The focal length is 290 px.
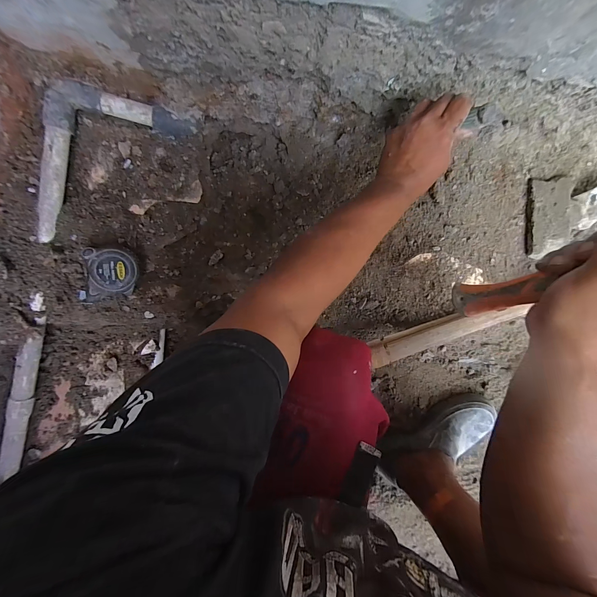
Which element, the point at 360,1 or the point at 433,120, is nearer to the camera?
the point at 360,1

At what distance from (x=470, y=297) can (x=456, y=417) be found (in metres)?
0.364

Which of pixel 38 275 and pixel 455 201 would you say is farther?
pixel 455 201

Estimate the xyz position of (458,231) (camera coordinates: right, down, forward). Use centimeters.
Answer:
(28.1, -11.7, 51.3)

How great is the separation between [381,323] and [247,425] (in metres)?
0.382

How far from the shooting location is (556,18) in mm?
268

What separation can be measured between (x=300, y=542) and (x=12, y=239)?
480 millimetres

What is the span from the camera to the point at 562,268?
258mm

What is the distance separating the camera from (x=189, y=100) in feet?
1.312

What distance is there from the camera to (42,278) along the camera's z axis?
0.404 meters

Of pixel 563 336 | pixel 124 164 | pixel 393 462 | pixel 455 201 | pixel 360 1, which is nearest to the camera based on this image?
pixel 563 336

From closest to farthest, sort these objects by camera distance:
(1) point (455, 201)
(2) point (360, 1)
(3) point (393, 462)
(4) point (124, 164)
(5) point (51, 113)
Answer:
(2) point (360, 1) → (5) point (51, 113) → (4) point (124, 164) → (1) point (455, 201) → (3) point (393, 462)

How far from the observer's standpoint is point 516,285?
0.983ft

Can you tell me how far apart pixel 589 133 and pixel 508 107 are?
186 mm

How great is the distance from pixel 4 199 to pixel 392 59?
0.511 meters

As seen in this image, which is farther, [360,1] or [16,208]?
[16,208]

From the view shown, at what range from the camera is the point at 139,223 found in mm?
446

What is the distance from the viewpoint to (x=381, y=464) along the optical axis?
1.972ft

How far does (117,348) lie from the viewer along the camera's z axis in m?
0.513

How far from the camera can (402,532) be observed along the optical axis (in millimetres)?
629

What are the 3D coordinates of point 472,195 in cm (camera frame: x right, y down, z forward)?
(30.5, -18.2, 51.3)

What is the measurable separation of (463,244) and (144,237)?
0.532 m

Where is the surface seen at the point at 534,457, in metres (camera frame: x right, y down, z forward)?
(0.209, 0.141, 0.258)
